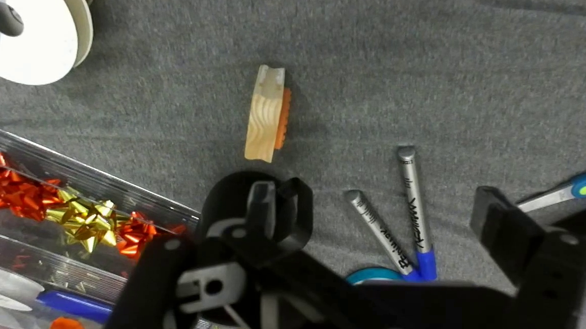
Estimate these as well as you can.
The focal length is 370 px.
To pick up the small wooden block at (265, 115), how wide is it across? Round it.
1 inch.
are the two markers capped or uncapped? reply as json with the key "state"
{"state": "capped"}
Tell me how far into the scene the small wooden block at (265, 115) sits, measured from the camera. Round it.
10 inches.
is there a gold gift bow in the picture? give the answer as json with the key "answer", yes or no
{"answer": "yes"}
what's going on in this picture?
a black gripper is over a grey cloth with two markers, a wooden stamp-like block, a white spool, part of a pair of scissors and a clear tray holding shiny red and gold bows.
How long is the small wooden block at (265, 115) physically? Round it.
3 inches.
